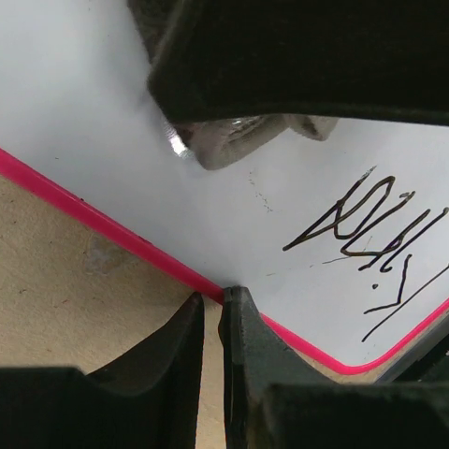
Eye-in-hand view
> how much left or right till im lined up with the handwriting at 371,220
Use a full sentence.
The lateral move that lines the hand up with the handwriting at 371,220 is 0.06 m to the right.
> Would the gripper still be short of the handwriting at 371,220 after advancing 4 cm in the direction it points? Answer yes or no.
no
